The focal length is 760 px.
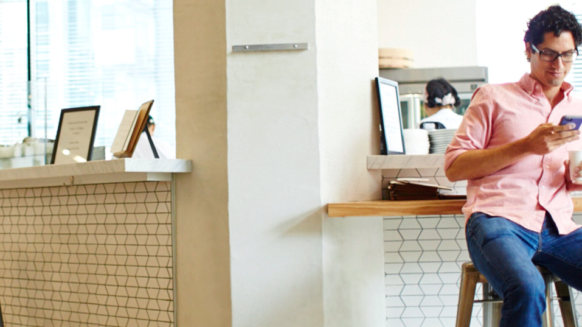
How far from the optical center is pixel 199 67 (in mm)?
2887

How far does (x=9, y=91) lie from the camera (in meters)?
6.98

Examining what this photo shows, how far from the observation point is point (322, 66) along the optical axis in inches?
108

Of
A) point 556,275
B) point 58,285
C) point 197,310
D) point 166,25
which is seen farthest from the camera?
point 166,25

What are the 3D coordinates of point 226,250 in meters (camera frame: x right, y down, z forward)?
(-0.23, 0.31, 2.80)

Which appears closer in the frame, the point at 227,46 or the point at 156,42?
the point at 227,46

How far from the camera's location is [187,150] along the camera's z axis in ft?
9.63

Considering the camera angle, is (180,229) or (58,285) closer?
(180,229)

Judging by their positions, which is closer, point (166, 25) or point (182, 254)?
point (182, 254)

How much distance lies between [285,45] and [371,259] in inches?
34.9

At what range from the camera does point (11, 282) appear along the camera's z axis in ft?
12.5

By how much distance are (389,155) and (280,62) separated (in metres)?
0.59

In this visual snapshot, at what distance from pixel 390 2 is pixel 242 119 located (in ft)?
12.9

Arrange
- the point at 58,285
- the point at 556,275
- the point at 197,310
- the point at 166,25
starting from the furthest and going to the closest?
the point at 166,25
the point at 58,285
the point at 197,310
the point at 556,275

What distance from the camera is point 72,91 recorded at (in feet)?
23.5

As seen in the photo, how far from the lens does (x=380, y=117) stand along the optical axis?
301 cm

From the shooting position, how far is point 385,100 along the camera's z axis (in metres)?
3.05

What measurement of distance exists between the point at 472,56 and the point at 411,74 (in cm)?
72

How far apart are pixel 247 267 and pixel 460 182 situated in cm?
92

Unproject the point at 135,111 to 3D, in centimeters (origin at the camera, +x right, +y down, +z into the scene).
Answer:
(-71, -24, 354)

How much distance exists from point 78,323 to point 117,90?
3.92 metres

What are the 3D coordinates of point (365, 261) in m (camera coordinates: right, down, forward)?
(0.29, 0.37, 2.91)

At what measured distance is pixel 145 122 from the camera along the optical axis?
3.26 m
